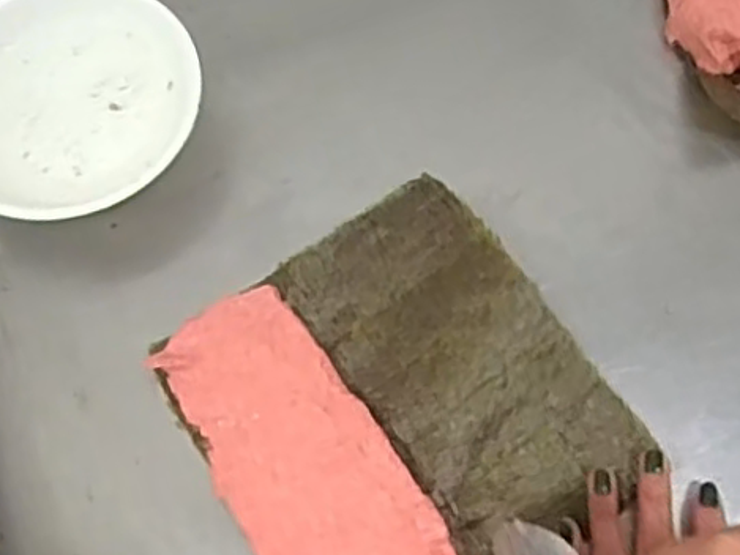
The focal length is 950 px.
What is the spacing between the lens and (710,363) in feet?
1.611

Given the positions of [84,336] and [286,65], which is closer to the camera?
[84,336]

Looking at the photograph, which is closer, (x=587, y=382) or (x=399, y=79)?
(x=587, y=382)

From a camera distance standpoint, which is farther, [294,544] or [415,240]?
[415,240]

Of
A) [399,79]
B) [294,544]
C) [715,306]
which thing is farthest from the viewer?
[399,79]

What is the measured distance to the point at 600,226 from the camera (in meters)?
0.516

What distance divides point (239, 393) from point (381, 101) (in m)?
0.189

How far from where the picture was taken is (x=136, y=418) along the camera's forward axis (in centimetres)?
48.1

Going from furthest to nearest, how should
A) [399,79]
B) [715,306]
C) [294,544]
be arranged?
[399,79]
[715,306]
[294,544]

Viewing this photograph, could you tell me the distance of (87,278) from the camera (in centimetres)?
51.0

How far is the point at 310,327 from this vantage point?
0.496 m

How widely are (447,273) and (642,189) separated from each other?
12.3 centimetres

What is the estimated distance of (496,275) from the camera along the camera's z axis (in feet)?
1.601

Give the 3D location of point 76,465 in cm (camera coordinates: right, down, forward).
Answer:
(-14.4, 9.2, 47.5)

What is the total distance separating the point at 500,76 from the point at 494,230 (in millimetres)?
103

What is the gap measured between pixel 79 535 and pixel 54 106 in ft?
0.763

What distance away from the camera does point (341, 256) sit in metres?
0.509

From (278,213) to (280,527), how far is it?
0.167 meters

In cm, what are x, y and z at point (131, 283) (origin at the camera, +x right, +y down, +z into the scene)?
(-12.7, 0.3, 50.7)

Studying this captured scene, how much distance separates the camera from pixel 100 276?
50.9 centimetres

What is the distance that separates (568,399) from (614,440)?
0.029 meters

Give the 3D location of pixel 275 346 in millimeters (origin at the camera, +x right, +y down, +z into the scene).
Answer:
(-48, 34, 485)

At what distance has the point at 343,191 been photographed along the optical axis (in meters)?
0.526
